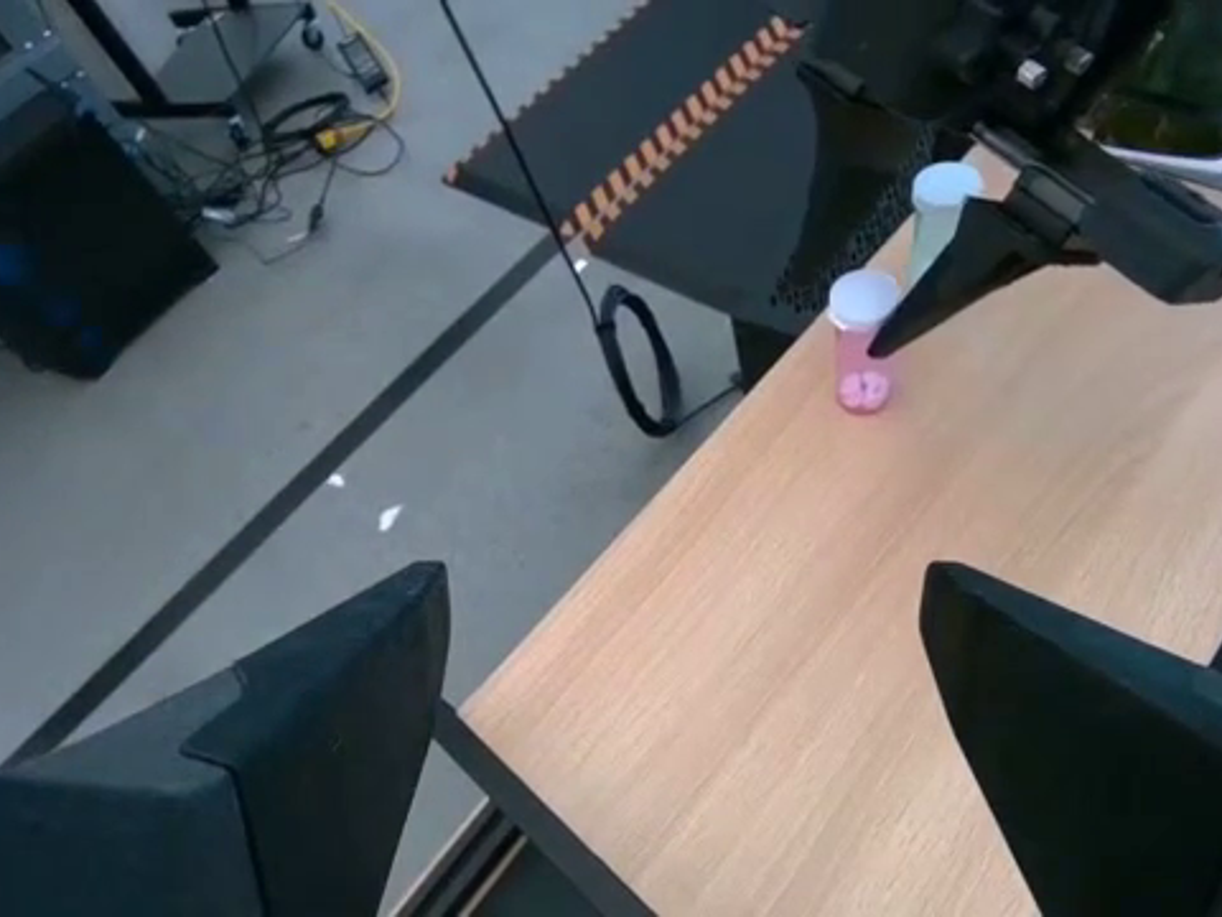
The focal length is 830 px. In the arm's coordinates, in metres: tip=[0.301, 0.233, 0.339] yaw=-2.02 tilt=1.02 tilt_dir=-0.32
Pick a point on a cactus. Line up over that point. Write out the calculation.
Cactus: at (1207, 42)
Spot straight below the gripper: (780, 890)
Gap right in the image ≈ 0.242 m
Gap up in the image ≈ 0.340 m
Image right, in the arm's axes = (cos(yaw), sin(yaw)) = (cos(-2.02), sin(-2.02)) = (-0.434, -0.901)
Image up, in the arm's axes = (-sin(yaw), cos(yaw)) = (0.901, -0.434)
Move = gap right × image right + gap up × image up = 0.242 × (-0.434, -0.901) + 0.340 × (0.901, -0.434) = (0.201, -0.366) m
New position = tip + move = (0.301, 0.233) + (0.201, -0.366) = (0.502, -0.133) m
Distance to move = √(0.201² + (-0.366)²) = 0.418 m
Lined up before moving (within 0.02 m)? 0.418 ≥ 0.02, so no
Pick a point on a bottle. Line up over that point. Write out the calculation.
Bottle: at (861, 301)
Spot straight below the gripper: (780, 890)
Gap right in the image ≈ 0.056 m
Gap up in the image ≈ 0.186 m
Image right, in the arm's axes = (cos(yaw), sin(yaw)) = (cos(-2.02), sin(-2.02)) = (-0.434, -0.901)
Image up, in the arm's axes = (-sin(yaw), cos(yaw)) = (0.901, -0.434)
Move = gap right × image right + gap up × image up = 0.056 × (-0.434, -0.901) + 0.186 × (0.901, -0.434) = (0.143, -0.131) m
New position = tip + move = (0.301, 0.233) + (0.143, -0.131) = (0.444, 0.102) m
Distance to move = √(0.143² + (-0.131)²) = 0.194 m
Lined up before moving (within 0.02 m)? 0.194 ≥ 0.02, so no
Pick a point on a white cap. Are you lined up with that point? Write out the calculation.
White cap: at (930, 192)
Spot straight below the gripper: (780, 890)
Gap right in the image ≈ 0.092 m
Gap up in the image ≈ 0.235 m
Image right, in the arm's axes = (cos(yaw), sin(yaw)) = (cos(-2.02), sin(-2.02)) = (-0.434, -0.901)
Image up, in the arm's axes = (-sin(yaw), cos(yaw)) = (0.901, -0.434)
Move = gap right × image right + gap up × image up = 0.092 × (-0.434, -0.901) + 0.235 × (0.901, -0.434) = (0.172, -0.185) m
New position = tip + move = (0.301, 0.233) + (0.172, -0.185) = (0.473, 0.048) m
Distance to move = √(0.172² + (-0.185)²) = 0.253 m
Lined up (within 0.02 m)? 0.253 ≥ 0.02, so no
